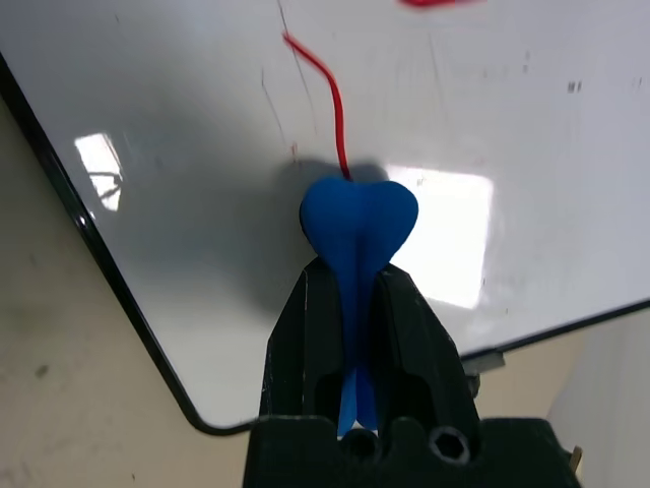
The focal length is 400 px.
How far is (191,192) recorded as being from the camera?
12.1 cm

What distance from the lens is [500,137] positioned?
0.128 metres

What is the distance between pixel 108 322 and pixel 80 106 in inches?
2.52

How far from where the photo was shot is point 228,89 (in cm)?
11.1

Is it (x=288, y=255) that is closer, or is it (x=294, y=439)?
(x=294, y=439)

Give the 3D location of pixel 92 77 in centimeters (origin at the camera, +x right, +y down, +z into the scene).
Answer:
(-6.0, -4.4, 10.5)

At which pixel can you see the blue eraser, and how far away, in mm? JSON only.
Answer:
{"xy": [361, 218], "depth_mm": 112}

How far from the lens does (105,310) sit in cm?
12.3

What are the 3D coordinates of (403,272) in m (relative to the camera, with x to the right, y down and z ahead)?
(0.023, 0.008, 0.109)

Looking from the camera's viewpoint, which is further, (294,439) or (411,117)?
(411,117)

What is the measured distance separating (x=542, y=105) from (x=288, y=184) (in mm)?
85

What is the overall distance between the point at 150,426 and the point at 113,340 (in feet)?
0.114

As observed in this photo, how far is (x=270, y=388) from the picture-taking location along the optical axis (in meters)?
0.076

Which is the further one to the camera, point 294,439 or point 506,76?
point 506,76

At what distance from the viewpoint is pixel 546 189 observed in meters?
0.138

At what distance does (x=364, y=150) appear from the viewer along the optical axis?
123 mm

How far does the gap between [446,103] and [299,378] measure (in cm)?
9.2

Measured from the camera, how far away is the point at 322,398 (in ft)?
0.255
